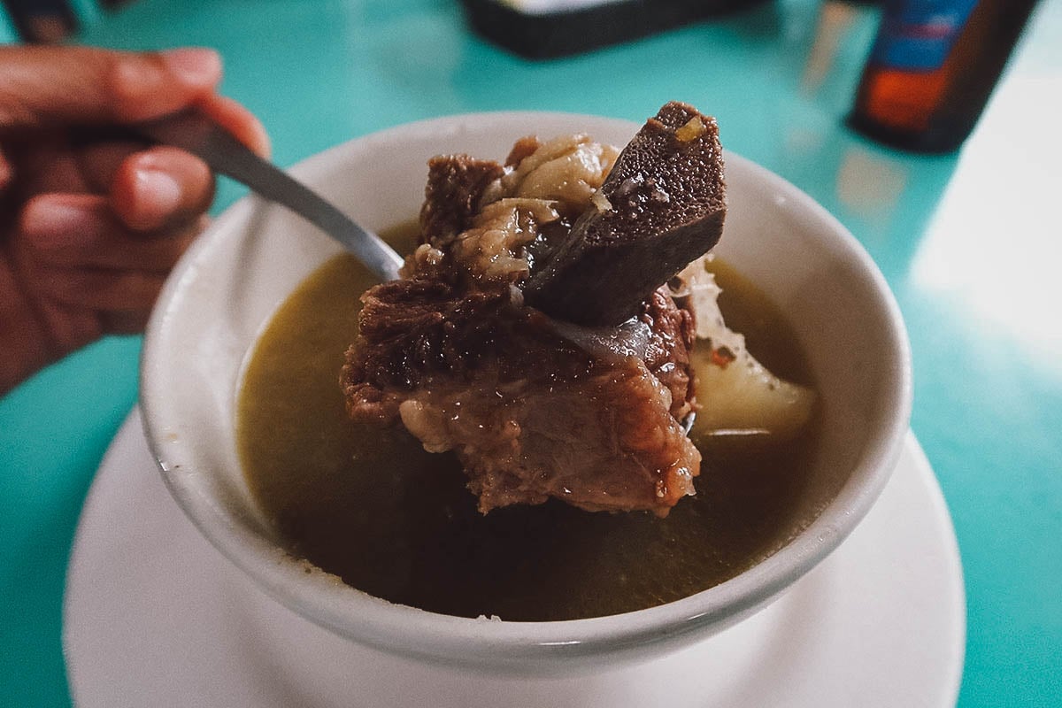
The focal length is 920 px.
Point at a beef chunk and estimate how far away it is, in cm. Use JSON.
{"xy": [533, 356], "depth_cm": 15.0}
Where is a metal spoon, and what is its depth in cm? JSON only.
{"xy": [265, 182], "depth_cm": 19.8}
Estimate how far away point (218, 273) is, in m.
0.184
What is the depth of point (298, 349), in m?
0.202
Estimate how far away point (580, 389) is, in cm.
14.9
